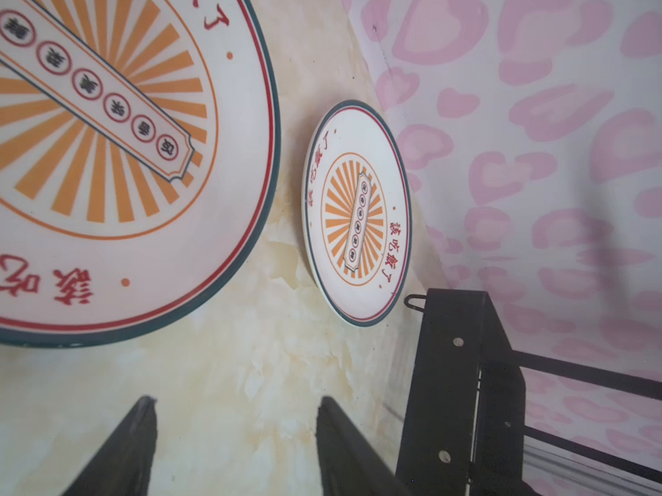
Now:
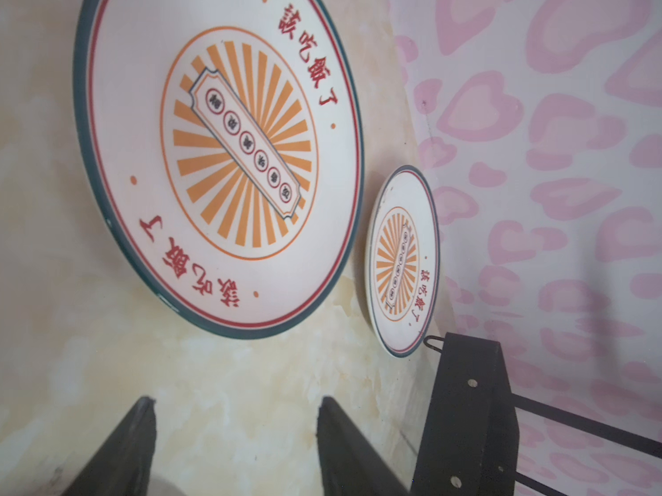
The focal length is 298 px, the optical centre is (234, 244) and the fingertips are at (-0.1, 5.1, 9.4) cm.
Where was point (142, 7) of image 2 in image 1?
out of view
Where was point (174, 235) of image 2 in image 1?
out of view
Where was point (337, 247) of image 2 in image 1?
[252, 206]
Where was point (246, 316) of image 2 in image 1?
[103, 313]
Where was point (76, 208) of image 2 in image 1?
out of view
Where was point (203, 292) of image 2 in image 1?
[18, 292]
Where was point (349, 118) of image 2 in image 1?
[249, 41]
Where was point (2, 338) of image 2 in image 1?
out of view
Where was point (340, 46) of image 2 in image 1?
out of view
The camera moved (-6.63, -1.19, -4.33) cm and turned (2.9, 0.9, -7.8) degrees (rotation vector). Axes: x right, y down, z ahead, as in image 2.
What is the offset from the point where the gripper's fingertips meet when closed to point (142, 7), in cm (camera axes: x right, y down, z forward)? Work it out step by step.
In image 1: out of view, so can't triangulate
Estimated depth ≈ 13.2 cm
Right of the camera ≈ -4.0 cm
Down from the camera ≈ -9.8 cm
Offset = (right, down, depth) − fingertips = (-4.0, -9.8, 13.2) − (-0.1, 5.1, 9.4) = (-3.9, -14.9, 3.8) cm
Would the fingertips close on that exact spot? no
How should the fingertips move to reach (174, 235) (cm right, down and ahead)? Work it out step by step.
In image 1: out of view, so can't triangulate
Estimated depth ≈ 14.5 cm
Right of the camera = (x − centre x) × depth ÷ focal length = (174 − 234) × 14.5 ÷ 298 = -2.9 cm
Down from the camera = (y − centre y) × depth ÷ focal length = (235 − 244) × 14.5 ÷ 298 = -0.4 cm
Offset = (right, down, depth) − fingertips = (-2.9, -0.4, 14.5) − (-0.1, 5.1, 9.4) = (-2.8, -5.5, 5.1) cm
Would the fingertips close on that exact spot? no
